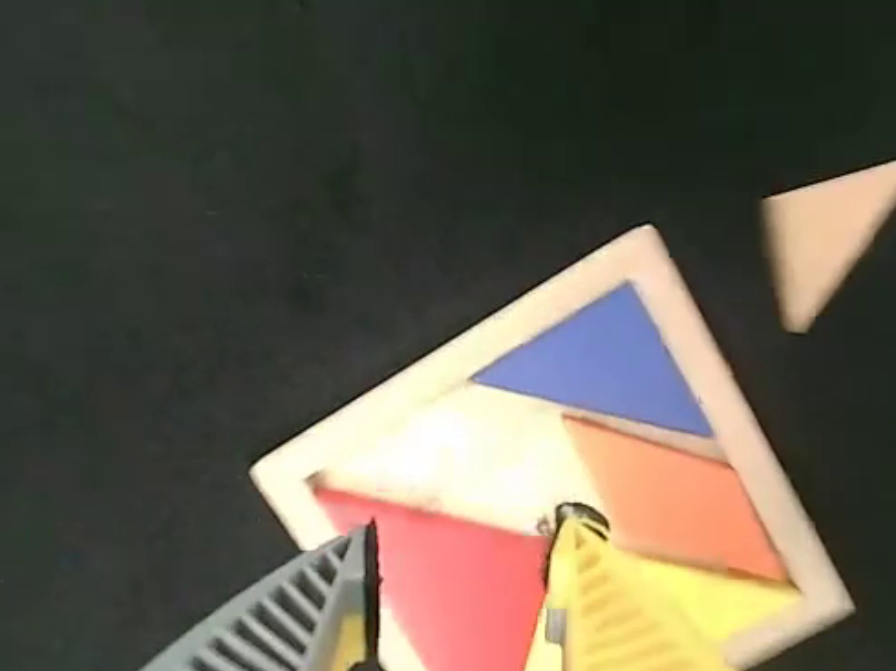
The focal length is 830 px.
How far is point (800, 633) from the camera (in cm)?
23.2
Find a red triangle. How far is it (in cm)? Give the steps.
Location: (461, 580)
Edge pixels: (402, 628), (542, 538)
Span in pixels = √((542 - 402)² + (628 - 538)²) = 166 px
True span ≈ 4.7 cm
Distance from the camera = focal length × true span / span in pixels = 830 × 4.7 / 166 = 23.5 cm
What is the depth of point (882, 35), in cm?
19.0
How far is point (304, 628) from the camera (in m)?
0.107
